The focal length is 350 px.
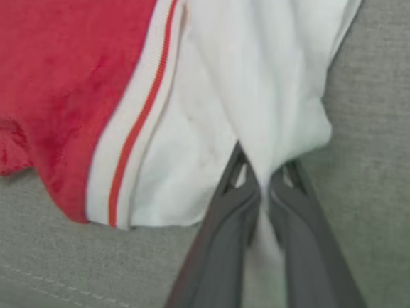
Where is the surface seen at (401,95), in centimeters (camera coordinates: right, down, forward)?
(6.8, -2.0, 11.1)

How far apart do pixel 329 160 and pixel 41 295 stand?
0.434 ft

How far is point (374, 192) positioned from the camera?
0.360ft

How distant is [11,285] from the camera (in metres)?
0.167

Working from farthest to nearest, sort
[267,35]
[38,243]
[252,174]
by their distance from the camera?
[38,243]
[267,35]
[252,174]

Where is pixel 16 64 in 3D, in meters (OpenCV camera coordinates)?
(-0.086, -0.042, 0.169)

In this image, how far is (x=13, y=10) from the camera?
7.15 inches

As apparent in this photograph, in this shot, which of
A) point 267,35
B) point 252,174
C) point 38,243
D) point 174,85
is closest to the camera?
point 252,174

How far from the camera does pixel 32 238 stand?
6.53 inches

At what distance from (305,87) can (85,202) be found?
0.324ft

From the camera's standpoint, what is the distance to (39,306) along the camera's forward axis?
161 mm

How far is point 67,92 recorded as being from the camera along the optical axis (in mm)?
153

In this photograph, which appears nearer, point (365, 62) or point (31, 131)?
point (365, 62)

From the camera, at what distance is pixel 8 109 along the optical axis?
159mm

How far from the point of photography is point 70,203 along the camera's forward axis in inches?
5.91

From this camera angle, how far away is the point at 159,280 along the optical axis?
14.0 cm

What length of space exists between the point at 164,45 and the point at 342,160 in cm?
8.3

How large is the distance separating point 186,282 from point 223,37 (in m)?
0.077

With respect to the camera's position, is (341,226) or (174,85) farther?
(174,85)

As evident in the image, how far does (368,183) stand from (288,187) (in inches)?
1.76

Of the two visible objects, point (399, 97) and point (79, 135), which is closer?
point (399, 97)

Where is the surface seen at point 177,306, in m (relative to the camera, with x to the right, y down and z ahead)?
(-0.004, 0.025, 0.062)

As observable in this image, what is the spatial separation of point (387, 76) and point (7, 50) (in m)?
0.171
